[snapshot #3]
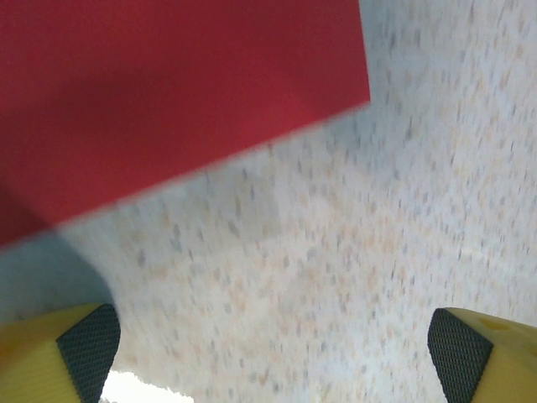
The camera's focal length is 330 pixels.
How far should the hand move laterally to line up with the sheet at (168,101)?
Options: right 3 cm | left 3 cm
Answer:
left 3 cm
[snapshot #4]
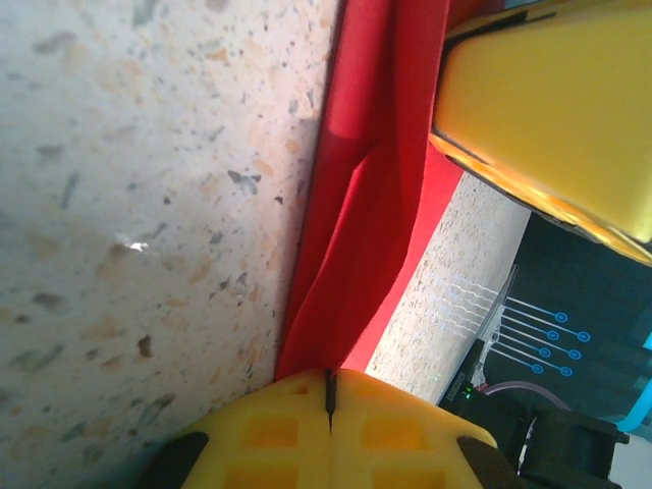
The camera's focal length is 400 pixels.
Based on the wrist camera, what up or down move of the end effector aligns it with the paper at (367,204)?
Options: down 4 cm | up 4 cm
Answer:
up 4 cm
